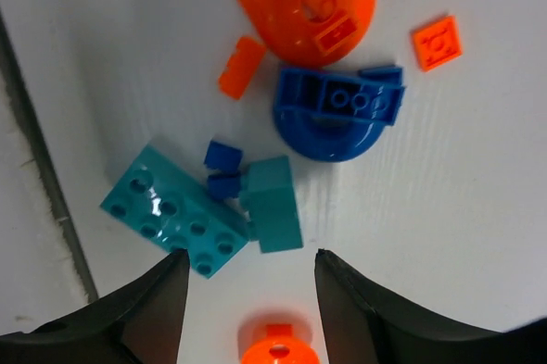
1. Verify: TCP axis passes within 4.5 centimetres of the round orange plastic divided dish seen at 311,19. Answer yes or no.
No.
2. From the camera, how far is the round orange plastic divided dish seen at 311,19?
13.4 centimetres.
